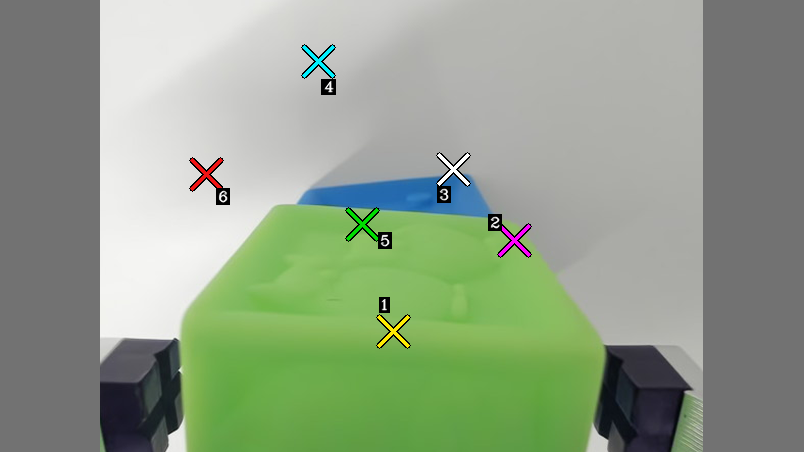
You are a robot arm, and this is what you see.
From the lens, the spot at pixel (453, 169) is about 0.16 metres away.
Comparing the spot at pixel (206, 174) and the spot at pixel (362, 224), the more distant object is the spot at pixel (206, 174).
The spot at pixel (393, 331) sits 0.07 metres from the camera.
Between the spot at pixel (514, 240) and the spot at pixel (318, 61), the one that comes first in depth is the spot at pixel (514, 240).
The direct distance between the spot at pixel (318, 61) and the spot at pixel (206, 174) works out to 0.05 metres.
